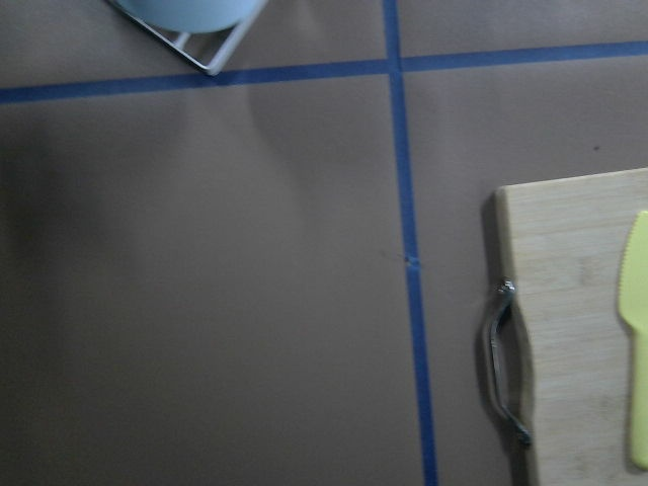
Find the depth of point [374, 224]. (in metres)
0.321
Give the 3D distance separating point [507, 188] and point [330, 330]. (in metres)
0.151
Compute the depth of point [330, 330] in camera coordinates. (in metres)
0.321
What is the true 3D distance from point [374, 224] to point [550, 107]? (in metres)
0.146
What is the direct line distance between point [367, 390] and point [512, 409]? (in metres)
0.103
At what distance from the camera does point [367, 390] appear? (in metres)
0.323
